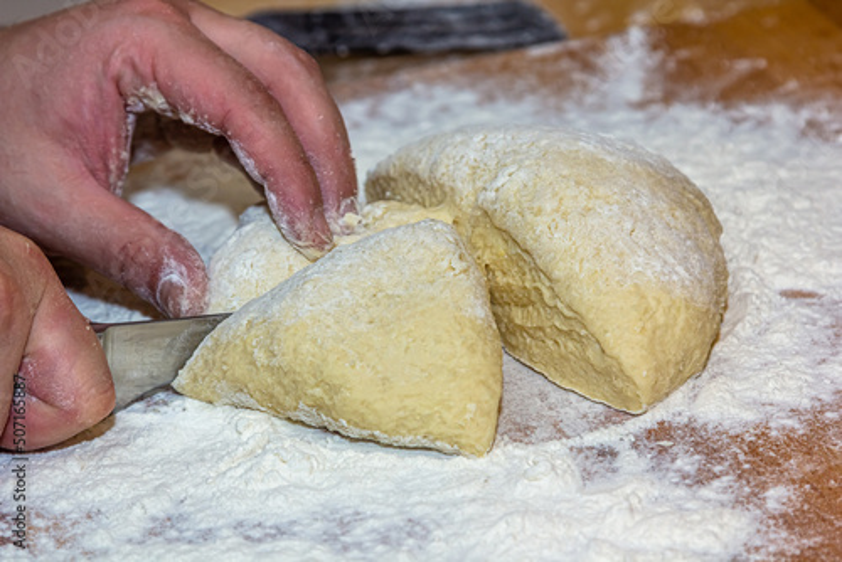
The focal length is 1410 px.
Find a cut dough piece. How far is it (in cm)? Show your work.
Position in the image: (578, 251)
Opposite edges: (423, 140), (706, 352)
Size in pixels = √((706 - 423)² + (352 - 140)²) = 354 px
Actual size ≈ 12.5 cm
Distance = focal length × actual size / size in pixels = 1410 × 12.5 / 354 = 49.8 cm
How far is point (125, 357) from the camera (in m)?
0.495
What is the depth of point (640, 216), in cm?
49.7
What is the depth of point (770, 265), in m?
0.556
